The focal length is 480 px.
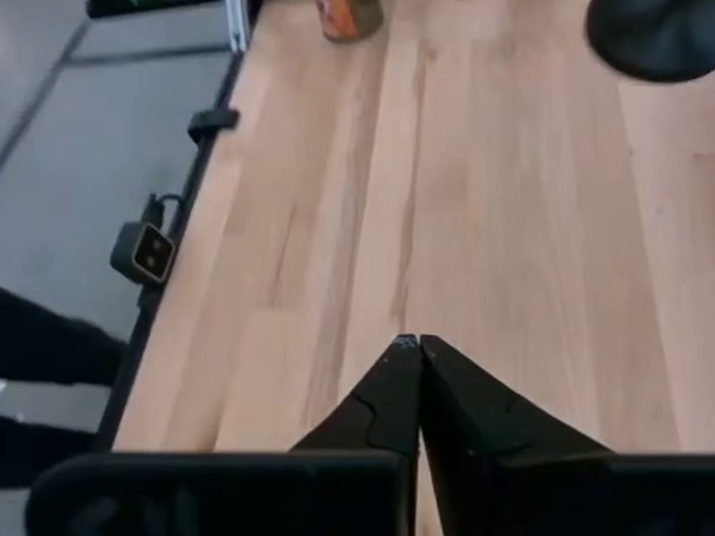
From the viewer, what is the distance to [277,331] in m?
0.415

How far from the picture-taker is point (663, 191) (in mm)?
394

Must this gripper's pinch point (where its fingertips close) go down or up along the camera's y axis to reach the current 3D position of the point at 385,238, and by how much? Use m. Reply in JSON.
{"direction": "up", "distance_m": 0.046}

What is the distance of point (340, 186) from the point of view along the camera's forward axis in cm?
47.6

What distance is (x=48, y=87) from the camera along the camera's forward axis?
239.4 cm

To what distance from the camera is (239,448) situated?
1.221 ft

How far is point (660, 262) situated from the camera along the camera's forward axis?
0.366 m

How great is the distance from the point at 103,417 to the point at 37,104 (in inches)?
98.28

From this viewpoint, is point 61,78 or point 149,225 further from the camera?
point 61,78

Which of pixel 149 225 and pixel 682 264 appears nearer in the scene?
pixel 682 264

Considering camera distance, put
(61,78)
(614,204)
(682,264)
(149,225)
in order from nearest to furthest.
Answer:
(682,264) → (614,204) → (149,225) → (61,78)

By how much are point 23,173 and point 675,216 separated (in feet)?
8.008

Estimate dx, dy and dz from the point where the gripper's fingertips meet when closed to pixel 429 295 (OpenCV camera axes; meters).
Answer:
(0.047, 0.003, 0.290)

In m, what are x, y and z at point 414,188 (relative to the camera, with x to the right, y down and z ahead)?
(0.054, -0.075, 0.454)

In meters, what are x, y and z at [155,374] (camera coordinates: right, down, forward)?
(-0.176, 0.093, 0.422)

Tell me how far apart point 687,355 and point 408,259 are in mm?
218

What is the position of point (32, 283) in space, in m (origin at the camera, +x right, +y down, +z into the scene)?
(-1.177, 0.057, 1.755)

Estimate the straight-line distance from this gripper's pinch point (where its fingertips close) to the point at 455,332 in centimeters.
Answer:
27.8

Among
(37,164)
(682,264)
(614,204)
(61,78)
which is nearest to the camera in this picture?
(682,264)

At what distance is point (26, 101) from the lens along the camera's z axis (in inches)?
93.35

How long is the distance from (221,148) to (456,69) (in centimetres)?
27.3

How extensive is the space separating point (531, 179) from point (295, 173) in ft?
0.757

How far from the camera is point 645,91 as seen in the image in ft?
1.470

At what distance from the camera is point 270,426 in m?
0.375

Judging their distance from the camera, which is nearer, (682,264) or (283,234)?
(682,264)

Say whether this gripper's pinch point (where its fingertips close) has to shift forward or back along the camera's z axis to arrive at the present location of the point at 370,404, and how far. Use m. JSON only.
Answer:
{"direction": "back", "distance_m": 0.038}

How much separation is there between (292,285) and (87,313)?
4.786 ft
